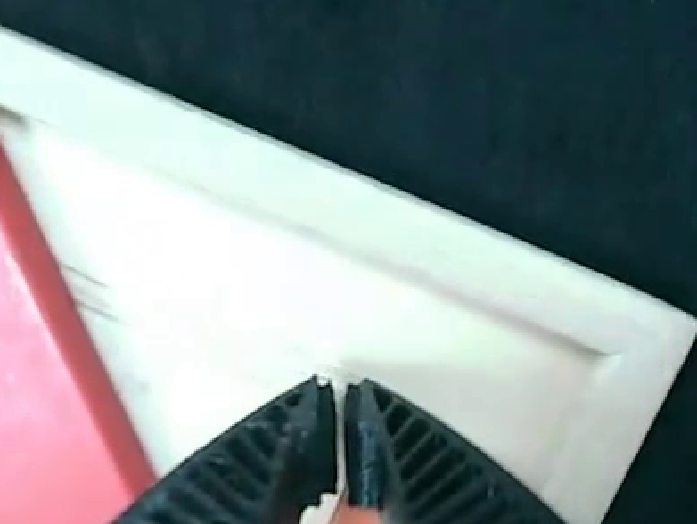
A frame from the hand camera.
**Please report the distance between the lens and the spot at pixel (633, 328). Report lengths in metres. Number only.**
0.111

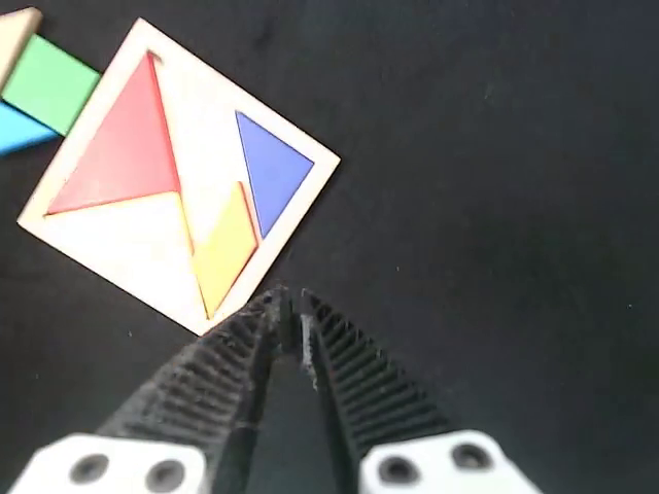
**Please report the distance between the lens and the spot at pixel (312, 120). Report lengths in metres. Number only.**
0.244

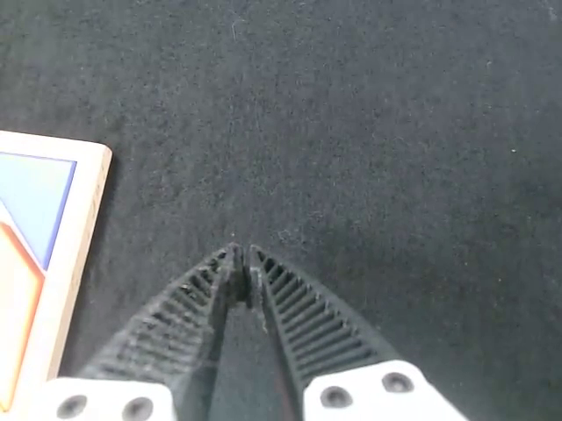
**Please report the distance between the lens and the spot at pixel (24, 161). Report lengths in metres. Number only.**
0.176

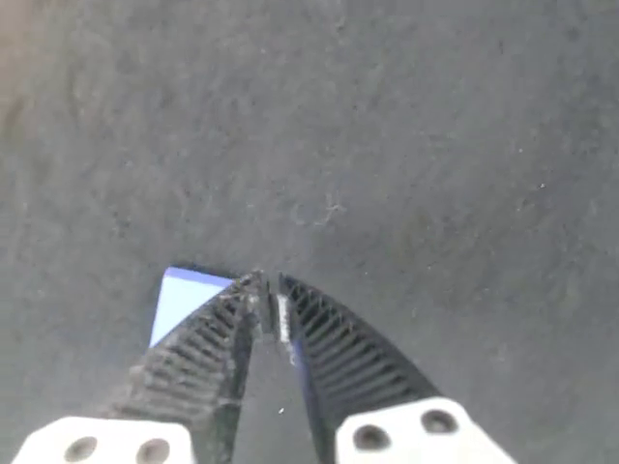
**Please report the distance between the lens and the spot at pixel (558, 434). Report lengths in metres. Number only.**
0.186

